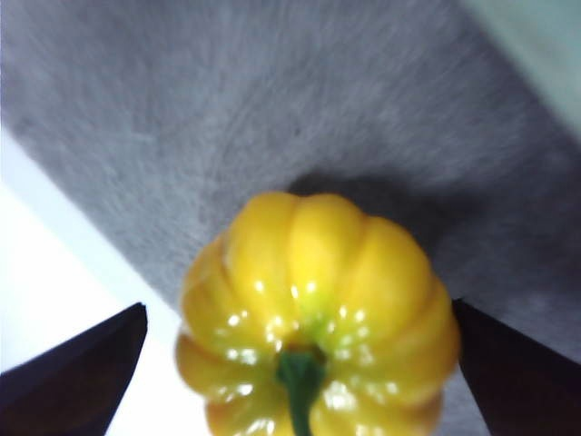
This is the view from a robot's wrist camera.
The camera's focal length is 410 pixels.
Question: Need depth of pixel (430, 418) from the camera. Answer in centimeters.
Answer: 9.8

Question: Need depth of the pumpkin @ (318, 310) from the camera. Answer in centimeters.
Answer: 9.4

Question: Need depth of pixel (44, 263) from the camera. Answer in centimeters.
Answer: 17.5

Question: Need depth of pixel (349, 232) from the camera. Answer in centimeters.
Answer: 10.0

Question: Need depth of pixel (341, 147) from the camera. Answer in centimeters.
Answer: 13.9

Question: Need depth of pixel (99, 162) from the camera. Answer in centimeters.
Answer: 15.8

